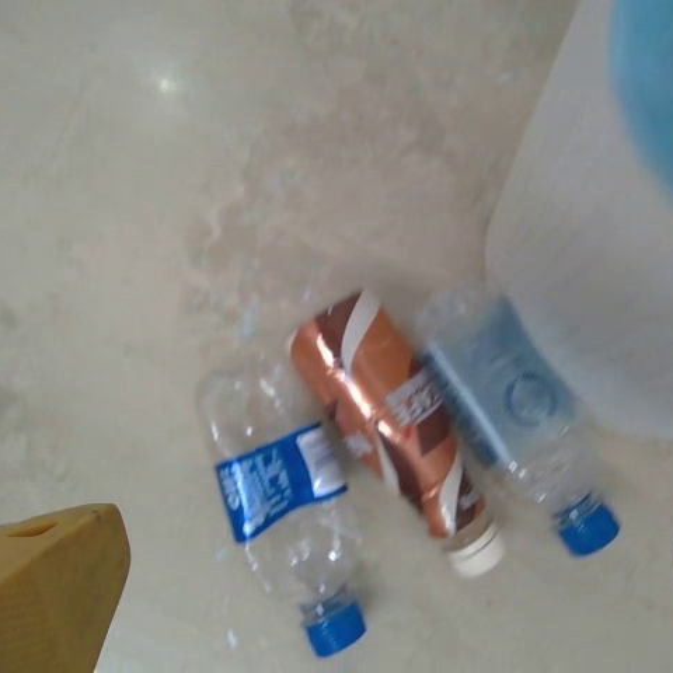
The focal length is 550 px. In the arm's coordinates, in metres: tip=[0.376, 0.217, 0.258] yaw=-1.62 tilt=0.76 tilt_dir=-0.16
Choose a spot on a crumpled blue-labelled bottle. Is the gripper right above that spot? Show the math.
Crumpled blue-labelled bottle: pixel (282, 512)
Going straight down, the gripper lands at: (360, 505)
Offset right in the picture ≈ -0.042 m
Offset up in the picture ≈ -0.003 m
Picture right, in the arm's axes = (cos(yaw), sin(yaw)) = (cos(-1.62), sin(-1.62)) = (-0.049, -0.999)
Picture up, in the arm's axes = (-sin(yaw), cos(yaw)) = (0.999, -0.049)
Move = offset right × picture right + offset up × picture up = -0.042 × (-0.049, -0.999) + (-0.003) × (0.999, -0.049) = (-0.001, 0.042) m
Goal = tip + move = (0.376, 0.217) + (-0.001, 0.042) = (0.375, 0.259) m
Length of the move = √((-0.001)² + 0.042²) = 0.042 m
Lined up (within 0.02 m)? 0.042 ≥ 0.02, so no
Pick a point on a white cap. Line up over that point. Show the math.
White cap: pixel (477, 553)
Going straight down, the gripper lands at: (360, 505)
Offset right in the picture ≈ 0.061 m
Offset up in the picture ≈ -0.023 m
Picture right, in the arm's axes = (cos(yaw), sin(yaw)) = (cos(-1.62), sin(-1.62)) = (-0.049, -0.999)
Picture up, in the arm's axes = (-sin(yaw), cos(yaw)) = (0.999, -0.049)
Move = offset right × picture right + offset up × picture up = 0.061 × (-0.049, -0.999) + (-0.023) × (0.999, -0.049) = (-0.026, -0.060) m
Goal = tip + move = (0.376, 0.217) + (-0.026, -0.060) = (0.350, 0.157) m
Length of the move = √((-0.026)² + (-0.060)²) = 0.065 m
Already lined up (within 0.02 m)? 0.065 ≥ 0.02, so no
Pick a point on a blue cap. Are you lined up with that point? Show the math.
Blue cap: pixel (589, 526)
Going straight down, the gripper lands at: (360, 505)
Offset right in the picture ≈ 0.120 m
Offset up in the picture ≈ -0.009 m
Picture right, in the arm's axes = (cos(yaw), sin(yaw)) = (cos(-1.62), sin(-1.62)) = (-0.049, -0.999)
Picture up, in the arm's axes = (-sin(yaw), cos(yaw)) = (0.999, -0.049)
Move = offset right × picture right + offset up × picture up = 0.120 × (-0.049, -0.999) + (-0.009) × (0.999, -0.049) = (-0.015, -0.119) m
Goal = tip + move = (0.376, 0.217) + (-0.015, -0.119) = (0.361, 0.098) m
Length of the move = √((-0.015)² + (-0.119)²) = 0.120 m
Lined up (within 0.02 m)? 0.120 ≥ 0.02, so no
